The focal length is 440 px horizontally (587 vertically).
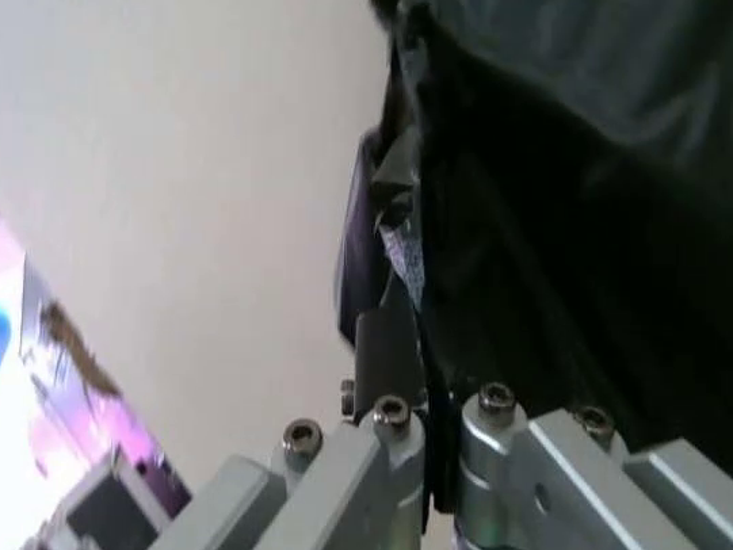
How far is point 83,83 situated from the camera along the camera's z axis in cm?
42.6

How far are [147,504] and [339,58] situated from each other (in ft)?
3.00

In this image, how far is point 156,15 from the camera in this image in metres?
0.35

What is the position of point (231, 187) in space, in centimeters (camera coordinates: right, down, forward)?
(-11.5, -5.5, 37.0)

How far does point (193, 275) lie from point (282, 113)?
19.1 cm

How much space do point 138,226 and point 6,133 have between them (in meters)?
0.23

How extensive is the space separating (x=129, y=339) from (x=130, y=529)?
49.3cm

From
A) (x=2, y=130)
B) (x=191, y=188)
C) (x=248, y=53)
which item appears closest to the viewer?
(x=248, y=53)

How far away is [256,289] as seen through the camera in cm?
39.8

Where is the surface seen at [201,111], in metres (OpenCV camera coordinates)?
(-0.135, -0.100, 0.358)

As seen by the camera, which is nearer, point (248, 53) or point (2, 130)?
point (248, 53)

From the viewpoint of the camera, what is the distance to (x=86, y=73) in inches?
16.43

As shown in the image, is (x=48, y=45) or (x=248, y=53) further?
(x=48, y=45)

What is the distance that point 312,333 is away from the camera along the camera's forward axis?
380 millimetres

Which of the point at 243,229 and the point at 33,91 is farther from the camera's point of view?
the point at 33,91

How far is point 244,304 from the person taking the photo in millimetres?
415

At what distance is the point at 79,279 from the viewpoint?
0.58m

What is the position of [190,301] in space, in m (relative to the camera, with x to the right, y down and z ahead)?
(-0.186, 0.021, 0.460)

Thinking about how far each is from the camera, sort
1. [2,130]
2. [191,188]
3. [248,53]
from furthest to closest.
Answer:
[2,130], [191,188], [248,53]

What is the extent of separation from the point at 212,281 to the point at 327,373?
13.7 cm

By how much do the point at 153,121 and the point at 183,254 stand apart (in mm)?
98

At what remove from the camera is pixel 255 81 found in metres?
0.32

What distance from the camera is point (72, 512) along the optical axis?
2.734 ft
